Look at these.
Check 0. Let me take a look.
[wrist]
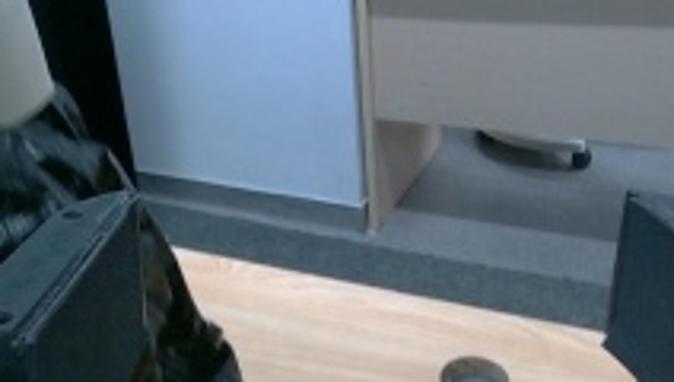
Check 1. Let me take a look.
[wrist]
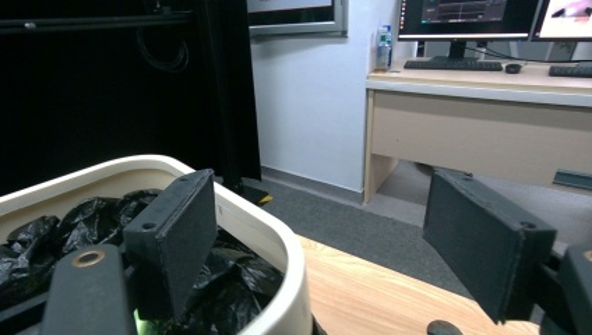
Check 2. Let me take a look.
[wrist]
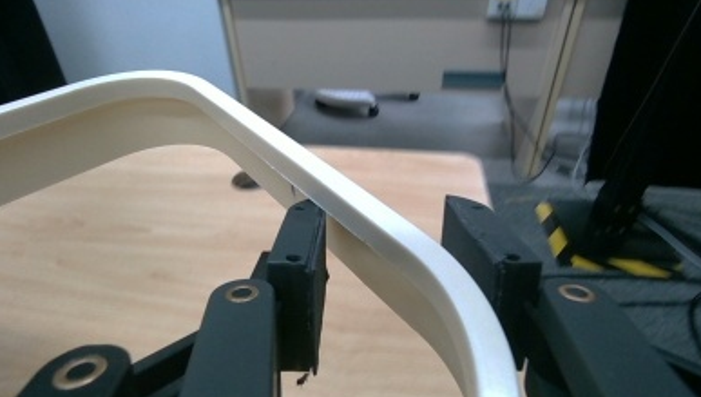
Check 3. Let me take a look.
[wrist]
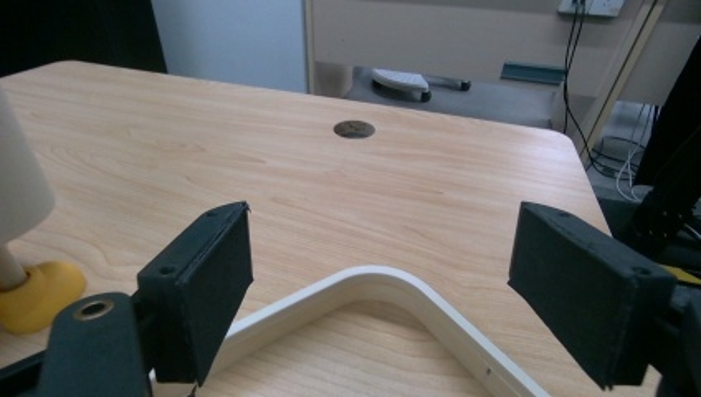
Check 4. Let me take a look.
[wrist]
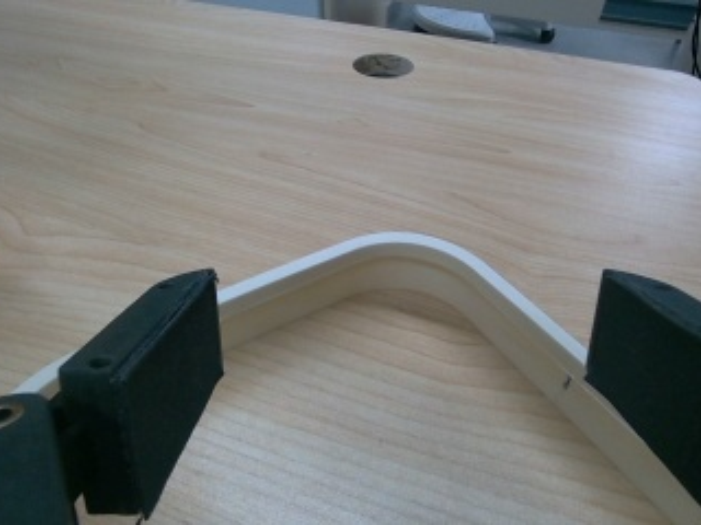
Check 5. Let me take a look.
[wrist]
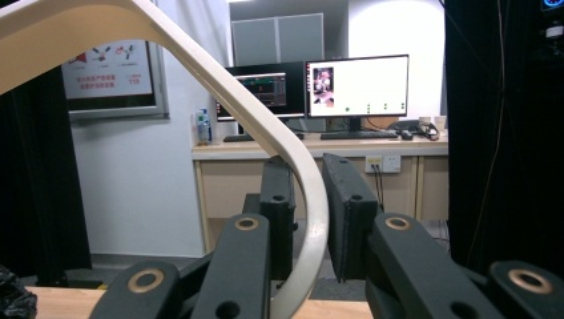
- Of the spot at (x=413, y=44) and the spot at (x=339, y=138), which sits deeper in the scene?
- The spot at (x=413, y=44)
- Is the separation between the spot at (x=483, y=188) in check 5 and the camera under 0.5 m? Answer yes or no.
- No
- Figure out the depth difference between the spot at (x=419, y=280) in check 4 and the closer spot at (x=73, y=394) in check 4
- 0.14 m
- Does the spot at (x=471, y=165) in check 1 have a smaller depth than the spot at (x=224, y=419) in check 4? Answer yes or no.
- No
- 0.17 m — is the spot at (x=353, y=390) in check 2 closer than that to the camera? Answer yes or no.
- No
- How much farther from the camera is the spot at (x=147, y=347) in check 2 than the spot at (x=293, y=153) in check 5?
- 0.16 m
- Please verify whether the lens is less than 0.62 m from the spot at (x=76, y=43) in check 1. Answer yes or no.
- No
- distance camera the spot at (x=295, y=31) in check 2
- 1.41 m
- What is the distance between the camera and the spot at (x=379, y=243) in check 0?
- 1.78 m
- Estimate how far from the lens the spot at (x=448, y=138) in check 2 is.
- 1.83 m
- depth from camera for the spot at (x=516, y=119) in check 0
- 1.56 m
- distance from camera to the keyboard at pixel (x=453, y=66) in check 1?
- 1.44 m
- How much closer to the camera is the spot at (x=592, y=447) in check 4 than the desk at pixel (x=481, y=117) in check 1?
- 1.09 m
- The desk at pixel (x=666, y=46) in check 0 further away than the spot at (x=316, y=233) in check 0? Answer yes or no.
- No
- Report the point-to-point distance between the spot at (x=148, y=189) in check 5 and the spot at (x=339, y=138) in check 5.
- 1.13 m
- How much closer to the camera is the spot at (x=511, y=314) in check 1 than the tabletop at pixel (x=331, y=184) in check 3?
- 0.27 m
